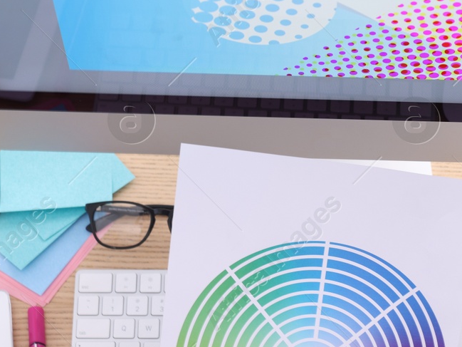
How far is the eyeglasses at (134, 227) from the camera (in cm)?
84.6
